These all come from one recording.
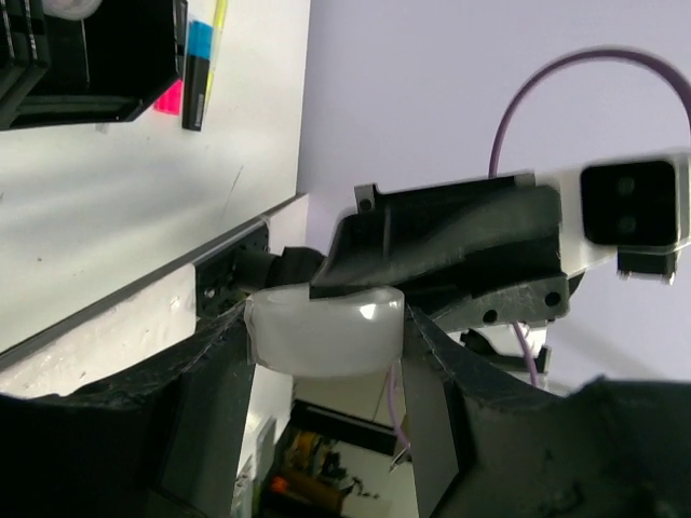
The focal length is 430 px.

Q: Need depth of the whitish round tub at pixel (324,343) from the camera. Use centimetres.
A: Maybe 11.9 cm.
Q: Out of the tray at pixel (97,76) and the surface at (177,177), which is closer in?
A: The tray at pixel (97,76) is closer to the camera.
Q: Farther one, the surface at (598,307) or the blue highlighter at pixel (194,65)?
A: I'd go with the surface at (598,307).
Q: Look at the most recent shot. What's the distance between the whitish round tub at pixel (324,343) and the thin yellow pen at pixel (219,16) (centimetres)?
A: About 46.9 cm, straight-line.
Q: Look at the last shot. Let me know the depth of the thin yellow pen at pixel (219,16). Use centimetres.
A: Around 46.0 cm.
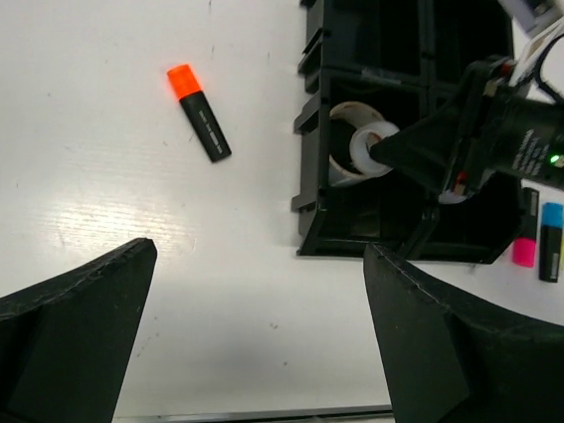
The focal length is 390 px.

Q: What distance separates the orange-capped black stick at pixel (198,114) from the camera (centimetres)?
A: The camera is 39.5 cm from the orange-capped black stick at pixel (198,114).
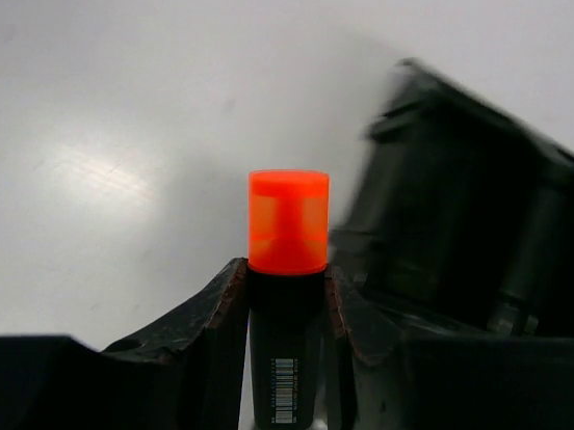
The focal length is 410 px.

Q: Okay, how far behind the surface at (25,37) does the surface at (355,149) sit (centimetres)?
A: Roughly 5.9 cm.
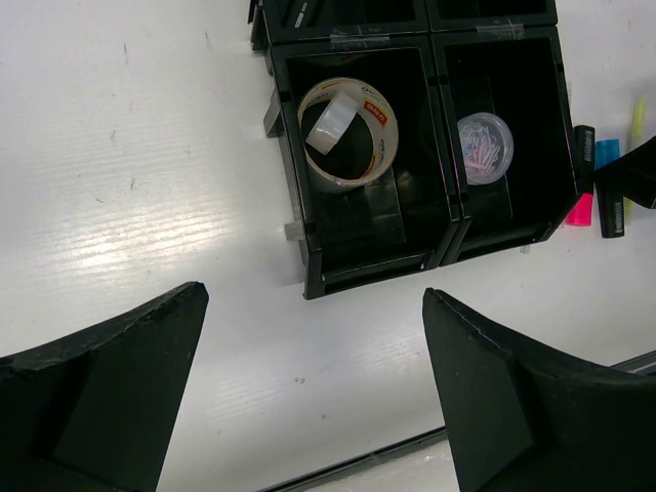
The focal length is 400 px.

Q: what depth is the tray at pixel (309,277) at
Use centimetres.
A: Around 29.5 cm.
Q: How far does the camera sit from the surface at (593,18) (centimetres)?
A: I'd say 43.4 cm.
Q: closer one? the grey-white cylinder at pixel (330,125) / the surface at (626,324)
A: The grey-white cylinder at pixel (330,125), I think.
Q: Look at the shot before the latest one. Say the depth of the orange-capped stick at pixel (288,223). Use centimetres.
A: About 12.6 cm.
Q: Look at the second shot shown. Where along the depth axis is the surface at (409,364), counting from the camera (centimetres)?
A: 10.2 cm or so.
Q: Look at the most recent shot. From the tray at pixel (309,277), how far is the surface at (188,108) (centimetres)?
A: Close to 17.0 cm.
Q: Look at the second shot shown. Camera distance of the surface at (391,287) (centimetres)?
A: Roughly 11.7 cm.
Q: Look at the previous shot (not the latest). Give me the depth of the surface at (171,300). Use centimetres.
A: The depth is 29.7 cm.
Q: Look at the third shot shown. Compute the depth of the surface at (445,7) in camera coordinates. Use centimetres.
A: Approximately 34.7 cm.
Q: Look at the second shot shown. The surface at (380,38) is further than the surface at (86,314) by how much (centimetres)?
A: Just about 39.3 cm.
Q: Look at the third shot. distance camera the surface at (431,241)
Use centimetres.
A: Close to 34.8 cm.
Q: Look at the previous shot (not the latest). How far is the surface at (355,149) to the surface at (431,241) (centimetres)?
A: ~10.5 cm
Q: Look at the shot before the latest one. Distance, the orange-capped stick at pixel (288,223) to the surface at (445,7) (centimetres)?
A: Approximately 31.6 cm.
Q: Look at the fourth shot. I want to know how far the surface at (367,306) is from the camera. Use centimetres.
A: 36.6 cm, roughly.
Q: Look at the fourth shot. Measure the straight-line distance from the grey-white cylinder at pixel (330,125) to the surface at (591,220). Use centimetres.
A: About 32.1 cm apart.
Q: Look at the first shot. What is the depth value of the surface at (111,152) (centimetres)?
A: Looks like 35.7 cm.
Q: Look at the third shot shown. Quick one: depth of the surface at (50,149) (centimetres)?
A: Estimated at 27.4 cm.
